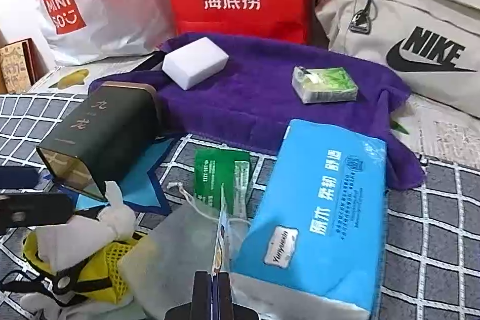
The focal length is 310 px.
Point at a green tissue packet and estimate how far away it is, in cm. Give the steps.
Location: (217, 168)
Edge pixels: (194, 180), (248, 184)
Size in pixels = √((248 − 194)² + (184 − 180)²) = 54 px
Physical size ≈ 5.1 cm
Depth = focal length × physical size ÷ size in pixels = 310 × 5.1 ÷ 54 = 29.3 cm
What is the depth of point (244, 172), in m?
0.297
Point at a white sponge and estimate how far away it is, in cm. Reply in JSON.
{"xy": [200, 58], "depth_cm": 39.1}
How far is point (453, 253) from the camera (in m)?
0.213
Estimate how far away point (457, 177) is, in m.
0.250
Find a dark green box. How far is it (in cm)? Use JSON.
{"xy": [93, 148], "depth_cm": 26.4}
